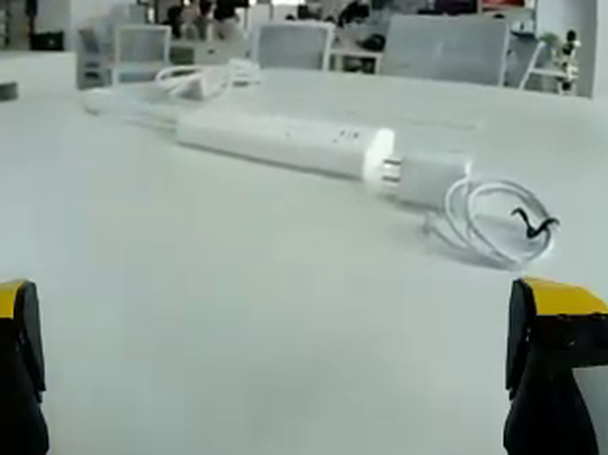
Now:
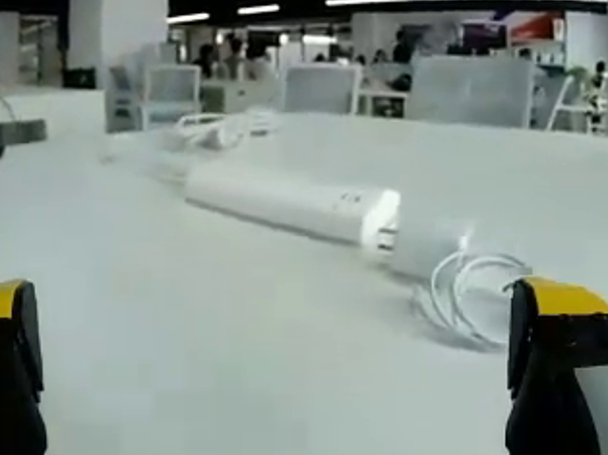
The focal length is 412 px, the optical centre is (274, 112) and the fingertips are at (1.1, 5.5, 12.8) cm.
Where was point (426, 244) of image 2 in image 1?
[429, 175]
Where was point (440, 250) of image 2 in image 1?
[444, 180]
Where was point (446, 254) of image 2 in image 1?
[452, 181]
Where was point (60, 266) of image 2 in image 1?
[50, 220]
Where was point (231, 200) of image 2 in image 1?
[225, 141]
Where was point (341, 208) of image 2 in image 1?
[341, 143]
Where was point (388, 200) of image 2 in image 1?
[383, 138]
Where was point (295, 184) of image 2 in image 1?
[289, 125]
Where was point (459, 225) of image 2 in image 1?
[459, 158]
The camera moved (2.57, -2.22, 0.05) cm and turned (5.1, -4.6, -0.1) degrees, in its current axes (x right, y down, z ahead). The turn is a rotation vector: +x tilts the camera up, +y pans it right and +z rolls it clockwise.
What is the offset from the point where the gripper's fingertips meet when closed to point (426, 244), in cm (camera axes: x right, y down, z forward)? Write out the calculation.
Same point in image 1: (429, 175)
Lens distortion: large, but it mostly cancels out here
With the camera's turn undone = (429, 175) rotated by (-5.1, 4.6, 0.1) degrees = (471, 216)
Disparity in x = 471 - 426 = 45 px
Pixels from centre = 471 - 274 = 197 px
Depth = (focal length × move right - pixels from centre × move ahead) / disparity = (412 × 2.57 - 197 × 0.05) / 45 = (1058.84 - 9.85) / 45 = 1048.99 / 45 = 23.3 cm
Right of the camera ≈ 9.4 cm
Down from the camera ≈ 8.2 cm
From the fingertips = (right, down, depth) - fingertips = (9.4, 8.2, 23.3) - (1.1, 5.5, 12.8) = (8.3, 2.7, 10.5) cm
Between the fingers? no
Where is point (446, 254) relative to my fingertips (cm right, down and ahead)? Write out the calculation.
Same point in image 1: (452, 181)
Lens distortion: too large to triangulate
Estimated depth ≈ 23.0 cm
Right of the camera ≈ 10.7 cm
Down from the camera ≈ 8.9 cm
From the fingertips = (right, down, depth) - fingertips = (10.7, 8.9, 23.0) - (1.1, 5.5, 12.8) = (9.6, 3.4, 10.2) cm
Between the fingers? no
